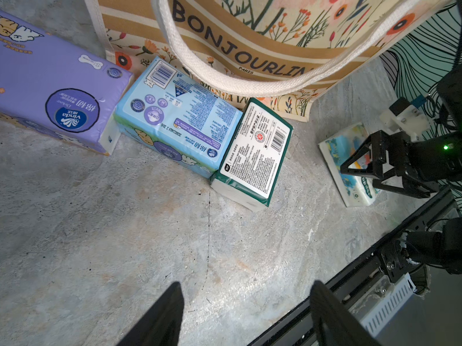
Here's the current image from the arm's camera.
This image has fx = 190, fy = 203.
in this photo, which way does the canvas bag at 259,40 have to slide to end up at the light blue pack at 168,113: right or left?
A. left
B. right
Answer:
A. left
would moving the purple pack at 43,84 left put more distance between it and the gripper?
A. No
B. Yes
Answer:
B. Yes
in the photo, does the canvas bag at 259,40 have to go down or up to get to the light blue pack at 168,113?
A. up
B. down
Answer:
B. down
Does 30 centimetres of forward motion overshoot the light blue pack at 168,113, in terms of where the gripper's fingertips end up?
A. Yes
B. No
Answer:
A. Yes
